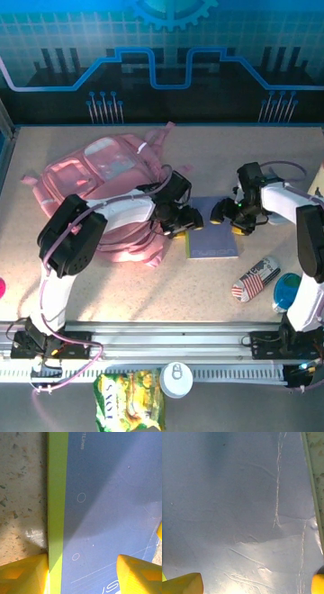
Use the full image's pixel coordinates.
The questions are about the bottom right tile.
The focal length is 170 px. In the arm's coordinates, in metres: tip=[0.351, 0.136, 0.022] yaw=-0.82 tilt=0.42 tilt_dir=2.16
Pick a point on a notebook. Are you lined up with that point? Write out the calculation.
Notebook: at (226, 491)
Where the gripper would land: (267, 566)
Error right in the picture ~ -0.024 m
Error up in the picture ~ 0.046 m
Picture right, in the arm's axes = (cos(yaw), sin(yaw)) = (cos(-0.82), sin(-0.82)) = (0.682, -0.731)
Picture up, in the arm's axes = (-sin(yaw), cos(yaw)) = (0.731, 0.682)
Move = error right * picture right + error up * picture up = -0.024 * (0.682, -0.731) + 0.046 * (0.731, 0.682) = (0.017, 0.049) m
New position = tip + move = (0.351, 0.136) + (0.017, 0.049) = (0.368, 0.185) m
Length of the move = sqrt(0.017**2 + 0.049**2) = 0.052 m
Lined up (within 0.02 m)? 0.052 >= 0.02, so no
